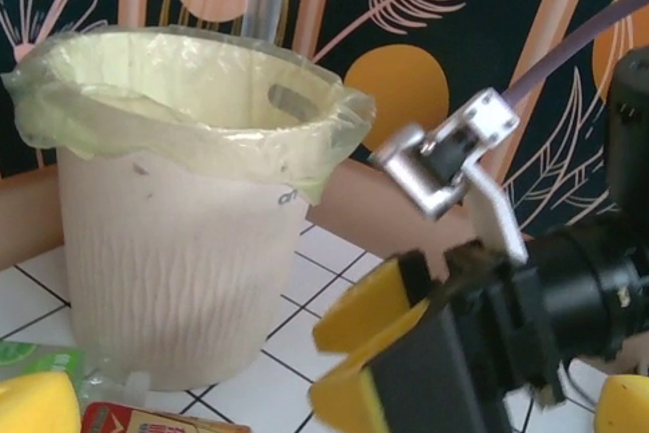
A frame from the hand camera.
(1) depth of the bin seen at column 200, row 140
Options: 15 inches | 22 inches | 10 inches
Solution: 15 inches
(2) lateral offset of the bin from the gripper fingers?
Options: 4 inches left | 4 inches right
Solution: 4 inches left
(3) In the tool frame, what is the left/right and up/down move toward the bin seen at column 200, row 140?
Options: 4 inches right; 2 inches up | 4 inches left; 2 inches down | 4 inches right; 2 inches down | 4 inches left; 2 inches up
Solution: 4 inches left; 2 inches down
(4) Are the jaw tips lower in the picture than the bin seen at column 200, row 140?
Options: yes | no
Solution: yes
